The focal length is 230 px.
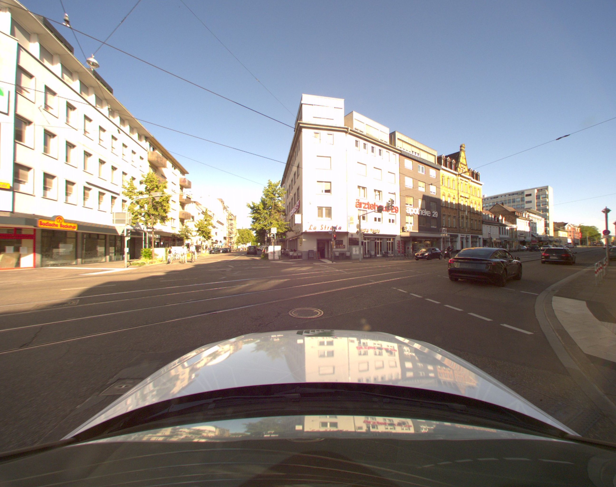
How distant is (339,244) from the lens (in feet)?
92.9

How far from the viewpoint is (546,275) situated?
12.2 m

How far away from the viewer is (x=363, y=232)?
99.4 ft

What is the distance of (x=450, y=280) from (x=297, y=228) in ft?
76.2

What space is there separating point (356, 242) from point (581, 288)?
2193 cm

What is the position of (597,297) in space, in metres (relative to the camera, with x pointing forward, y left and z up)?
(6.74, -8.33, -1.60)

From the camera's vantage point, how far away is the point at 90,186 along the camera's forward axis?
20.6 metres

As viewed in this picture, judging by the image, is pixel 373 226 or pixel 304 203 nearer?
pixel 304 203

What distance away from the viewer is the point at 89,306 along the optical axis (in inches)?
224

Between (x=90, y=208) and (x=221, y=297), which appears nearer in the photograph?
(x=221, y=297)

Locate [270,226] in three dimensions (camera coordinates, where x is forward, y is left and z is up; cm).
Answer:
(2987, 545, 196)

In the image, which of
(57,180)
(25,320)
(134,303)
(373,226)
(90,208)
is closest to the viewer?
(25,320)

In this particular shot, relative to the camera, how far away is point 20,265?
15314 millimetres

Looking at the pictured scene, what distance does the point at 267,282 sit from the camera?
9591 millimetres

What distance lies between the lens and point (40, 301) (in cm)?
642

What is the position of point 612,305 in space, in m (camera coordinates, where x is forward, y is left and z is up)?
(5.80, -7.56, -1.58)

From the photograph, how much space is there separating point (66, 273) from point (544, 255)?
114 ft

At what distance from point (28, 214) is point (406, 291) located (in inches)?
915

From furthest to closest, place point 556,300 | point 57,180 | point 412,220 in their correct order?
point 412,220 > point 57,180 > point 556,300

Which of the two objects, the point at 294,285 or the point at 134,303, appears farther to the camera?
the point at 294,285

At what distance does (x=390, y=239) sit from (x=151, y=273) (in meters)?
29.8

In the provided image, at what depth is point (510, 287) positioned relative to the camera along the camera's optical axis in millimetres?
8558

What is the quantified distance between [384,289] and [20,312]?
955 cm
